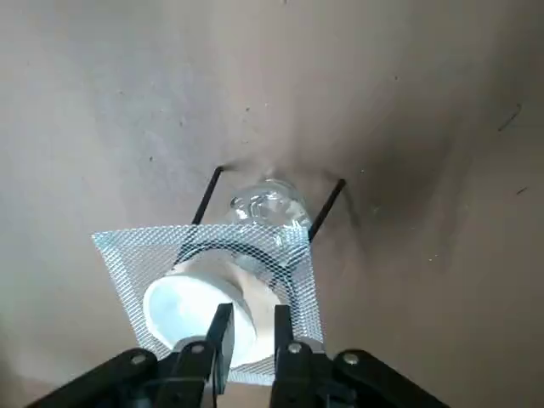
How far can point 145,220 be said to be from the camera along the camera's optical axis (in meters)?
0.344

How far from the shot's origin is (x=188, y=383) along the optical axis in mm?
85

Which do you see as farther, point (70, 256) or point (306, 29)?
point (70, 256)

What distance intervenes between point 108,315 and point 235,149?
30.6 cm

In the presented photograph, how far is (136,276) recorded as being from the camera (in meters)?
0.192

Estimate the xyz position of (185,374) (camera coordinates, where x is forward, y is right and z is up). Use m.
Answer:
(0.093, -0.025, -0.048)

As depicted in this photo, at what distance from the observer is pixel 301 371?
9.4 centimetres

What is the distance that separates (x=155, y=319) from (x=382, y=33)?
0.755 feet

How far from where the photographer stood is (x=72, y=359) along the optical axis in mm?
499

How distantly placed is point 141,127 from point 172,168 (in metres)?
0.045

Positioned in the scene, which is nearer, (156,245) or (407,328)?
(156,245)

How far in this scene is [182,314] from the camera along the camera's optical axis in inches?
6.62

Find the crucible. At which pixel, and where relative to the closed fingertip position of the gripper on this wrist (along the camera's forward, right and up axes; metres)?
(198, 314), offset (0.011, -0.029, 0.000)

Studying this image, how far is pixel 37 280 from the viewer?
431 mm

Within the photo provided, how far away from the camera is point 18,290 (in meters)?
0.450

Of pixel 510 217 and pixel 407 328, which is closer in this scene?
pixel 510 217

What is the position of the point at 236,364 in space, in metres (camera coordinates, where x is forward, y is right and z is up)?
(0.181, -0.020, -0.088)

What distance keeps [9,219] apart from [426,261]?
18.26 inches
